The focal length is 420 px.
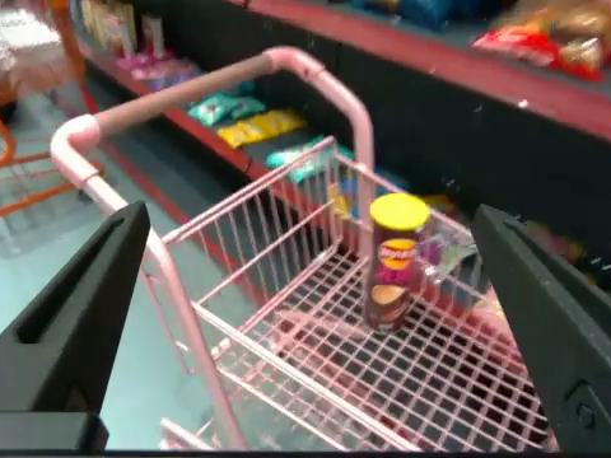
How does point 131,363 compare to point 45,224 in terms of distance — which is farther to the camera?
point 45,224

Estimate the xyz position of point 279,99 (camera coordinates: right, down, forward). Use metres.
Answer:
(-0.080, -0.395, 1.262)

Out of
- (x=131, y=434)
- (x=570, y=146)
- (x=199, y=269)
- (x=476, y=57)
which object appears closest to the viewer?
(x=476, y=57)

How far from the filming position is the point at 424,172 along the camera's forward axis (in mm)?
1021

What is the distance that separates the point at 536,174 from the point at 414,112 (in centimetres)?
29.3

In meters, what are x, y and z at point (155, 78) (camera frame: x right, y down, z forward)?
(-0.499, -0.504, 1.350)

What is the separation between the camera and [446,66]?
1.951ft

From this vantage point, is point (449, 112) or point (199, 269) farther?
point (199, 269)

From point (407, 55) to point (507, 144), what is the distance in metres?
0.35

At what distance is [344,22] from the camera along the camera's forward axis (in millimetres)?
701

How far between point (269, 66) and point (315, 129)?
56.5cm

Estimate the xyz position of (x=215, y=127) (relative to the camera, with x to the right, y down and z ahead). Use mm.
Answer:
(-248, -280, 1129)

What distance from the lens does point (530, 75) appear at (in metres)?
0.52

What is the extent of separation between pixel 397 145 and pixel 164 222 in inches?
36.32

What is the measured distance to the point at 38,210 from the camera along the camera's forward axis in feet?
5.04

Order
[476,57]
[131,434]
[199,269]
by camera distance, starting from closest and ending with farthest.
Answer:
[476,57], [131,434], [199,269]

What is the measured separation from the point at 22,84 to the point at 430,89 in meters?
1.28

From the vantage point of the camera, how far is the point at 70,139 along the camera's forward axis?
0.39 meters

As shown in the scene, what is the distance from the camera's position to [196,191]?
5.151ft

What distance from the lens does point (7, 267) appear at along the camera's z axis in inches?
52.54

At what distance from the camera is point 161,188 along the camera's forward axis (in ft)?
5.18

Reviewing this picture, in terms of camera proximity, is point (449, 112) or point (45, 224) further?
point (45, 224)

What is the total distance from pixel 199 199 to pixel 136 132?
1.762ft
